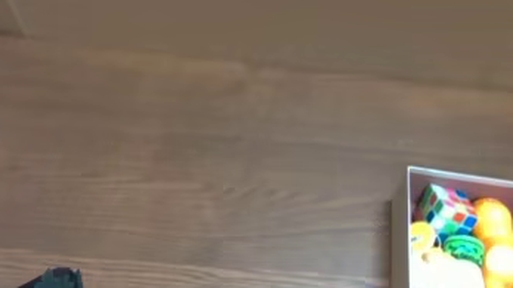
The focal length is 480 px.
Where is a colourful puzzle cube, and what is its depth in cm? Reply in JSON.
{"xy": [444, 208], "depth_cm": 62.0}
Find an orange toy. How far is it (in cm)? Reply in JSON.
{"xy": [506, 271], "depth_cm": 59.2}
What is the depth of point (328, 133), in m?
0.77
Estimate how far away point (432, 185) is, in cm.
65.3
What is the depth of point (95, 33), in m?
0.81
